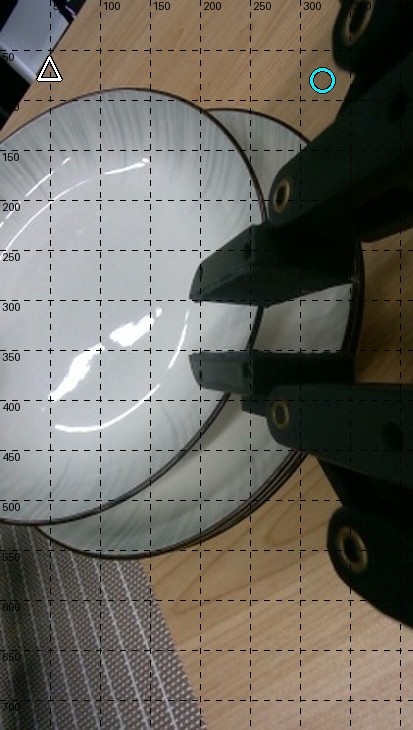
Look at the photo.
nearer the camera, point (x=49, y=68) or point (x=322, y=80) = Point (x=322, y=80)
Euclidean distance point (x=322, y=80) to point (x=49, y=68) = 325 mm
